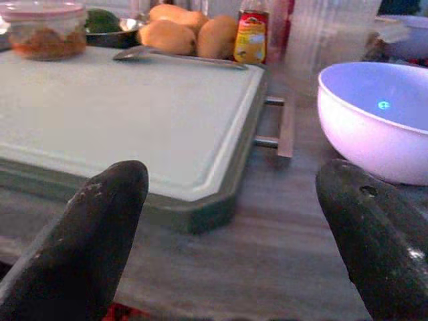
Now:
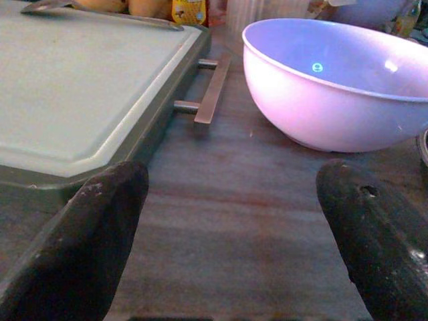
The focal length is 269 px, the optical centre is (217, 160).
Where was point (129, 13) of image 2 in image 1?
[197, 55]
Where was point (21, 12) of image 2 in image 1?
[113, 59]
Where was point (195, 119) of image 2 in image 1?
[278, 153]
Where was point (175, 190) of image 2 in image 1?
[267, 215]
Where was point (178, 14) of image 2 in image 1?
[240, 54]
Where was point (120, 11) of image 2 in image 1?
[188, 54]
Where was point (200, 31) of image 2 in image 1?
[262, 70]
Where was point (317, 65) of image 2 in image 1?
[383, 104]
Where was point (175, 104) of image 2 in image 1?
[255, 139]
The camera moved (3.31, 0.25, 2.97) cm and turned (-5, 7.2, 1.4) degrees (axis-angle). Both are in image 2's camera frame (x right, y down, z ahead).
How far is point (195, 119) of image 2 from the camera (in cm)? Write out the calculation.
In image 1: (278, 153)
Lens distortion: small
Corrected for the turn = (278, 153) rotated by (5, -7.2, -1.4) degrees = (243, 129)
Disparity in x = 243 - 195 = 48 px
Pixels from centre = 243 - 217 = 26 px
Depth = (focal length · move right - pixels from centre · move ahead) / disparity = (269 · 3.31 - 26 · 2.97) / 48 = (890.39 - 77.22) / 48 = 813.17 / 48 = 16.9 cm
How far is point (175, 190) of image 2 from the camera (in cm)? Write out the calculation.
In image 1: (267, 215)
Lens distortion: small
Corrected for the turn = (267, 215) rotated by (5, -7.2, -1.4) degrees = (233, 189)
Disparity in x = 233 - 175 = 58 px
Pixels from centre = 233 - 217 = 16 px
Depth = (focal length · move right - pixels from centre · move ahead) / disparity = (269 · 3.31 - 16 · 2.97) / 58 = (890.39 - 47.52) / 58 = 842.87 / 58 = 14.5 cm
